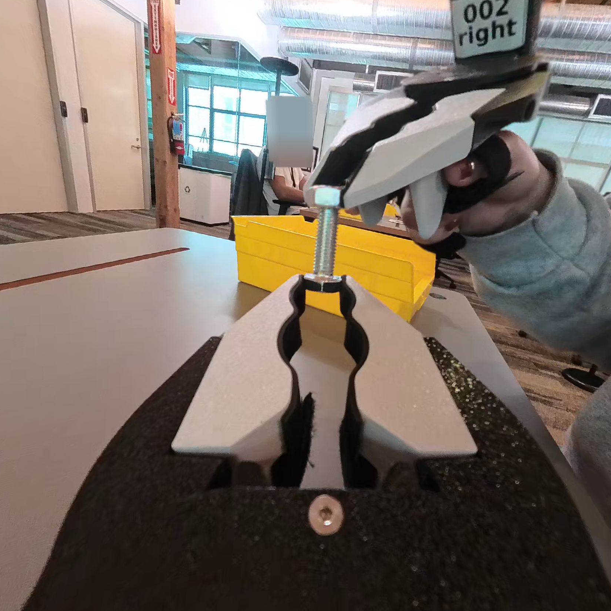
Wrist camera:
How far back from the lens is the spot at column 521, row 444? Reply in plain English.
Measured from the camera, the spot at column 521, row 444 is 6.1 cm away.

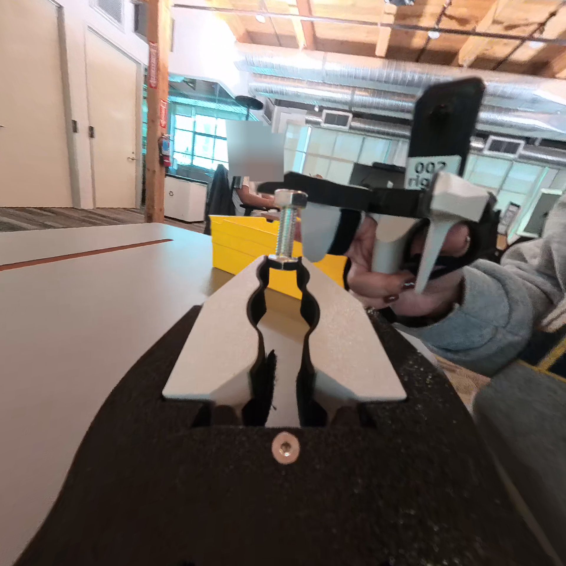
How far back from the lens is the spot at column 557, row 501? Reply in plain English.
Measured from the camera, the spot at column 557, row 501 is 15.7 cm away.

